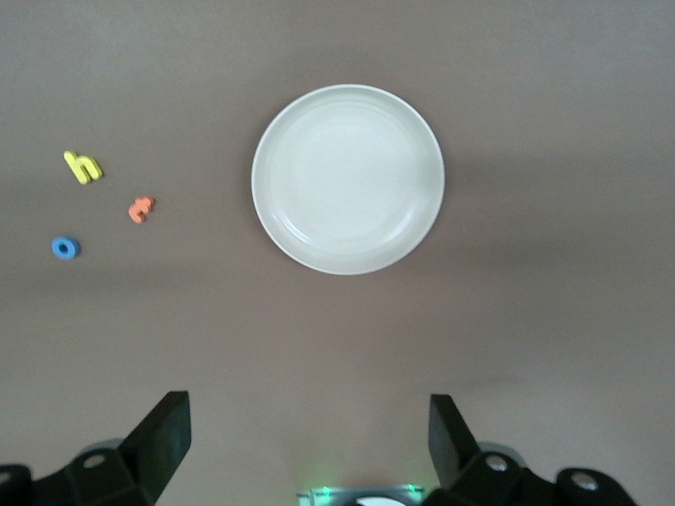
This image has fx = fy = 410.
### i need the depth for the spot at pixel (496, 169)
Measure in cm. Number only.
44.3

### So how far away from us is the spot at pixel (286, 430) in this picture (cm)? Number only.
57.5

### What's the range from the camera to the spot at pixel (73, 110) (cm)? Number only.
40.6

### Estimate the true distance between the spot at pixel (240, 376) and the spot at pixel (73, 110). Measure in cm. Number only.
36.1

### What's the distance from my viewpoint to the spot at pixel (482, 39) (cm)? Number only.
39.4

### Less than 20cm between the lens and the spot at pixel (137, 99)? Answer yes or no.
no

